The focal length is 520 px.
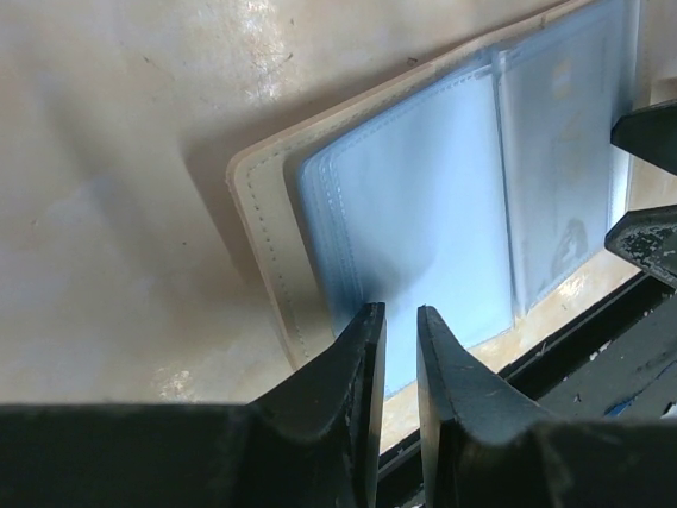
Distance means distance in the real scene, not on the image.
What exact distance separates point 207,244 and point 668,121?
154 millimetres

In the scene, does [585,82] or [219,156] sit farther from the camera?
[585,82]

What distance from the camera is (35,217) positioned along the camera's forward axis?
10.3 centimetres

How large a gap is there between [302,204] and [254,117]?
2.2 cm

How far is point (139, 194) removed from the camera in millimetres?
111

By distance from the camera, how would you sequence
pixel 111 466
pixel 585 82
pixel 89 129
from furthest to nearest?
1. pixel 585 82
2. pixel 89 129
3. pixel 111 466

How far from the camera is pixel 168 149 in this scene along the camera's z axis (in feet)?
0.36

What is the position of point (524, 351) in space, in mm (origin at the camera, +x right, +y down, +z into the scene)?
(81, 42, 215)

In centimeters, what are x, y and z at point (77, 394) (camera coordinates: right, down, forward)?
(-5.8, 3.1, 12.2)

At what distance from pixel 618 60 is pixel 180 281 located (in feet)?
0.51

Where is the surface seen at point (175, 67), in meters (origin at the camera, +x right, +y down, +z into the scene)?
(-0.032, -0.037, 0.104)

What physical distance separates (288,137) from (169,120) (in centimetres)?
2.5

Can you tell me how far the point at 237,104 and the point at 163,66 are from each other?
0.02 meters

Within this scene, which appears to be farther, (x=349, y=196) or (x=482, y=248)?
(x=482, y=248)

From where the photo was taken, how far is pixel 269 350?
0.14 m

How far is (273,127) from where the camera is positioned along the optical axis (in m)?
0.12

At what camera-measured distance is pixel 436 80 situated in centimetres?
13.1

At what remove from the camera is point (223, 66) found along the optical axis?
10.8cm

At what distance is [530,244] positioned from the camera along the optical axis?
0.17 meters

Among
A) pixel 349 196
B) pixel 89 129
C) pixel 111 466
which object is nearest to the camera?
pixel 111 466

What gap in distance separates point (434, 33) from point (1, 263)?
109 millimetres

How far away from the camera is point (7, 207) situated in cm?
10.0
